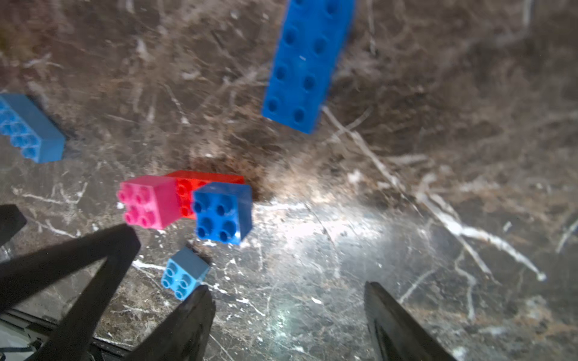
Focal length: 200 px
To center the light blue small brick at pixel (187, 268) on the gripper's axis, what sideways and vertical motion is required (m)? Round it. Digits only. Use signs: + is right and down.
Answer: (-0.09, 0.06)
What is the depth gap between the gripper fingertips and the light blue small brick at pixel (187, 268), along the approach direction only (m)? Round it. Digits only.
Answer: 0.07
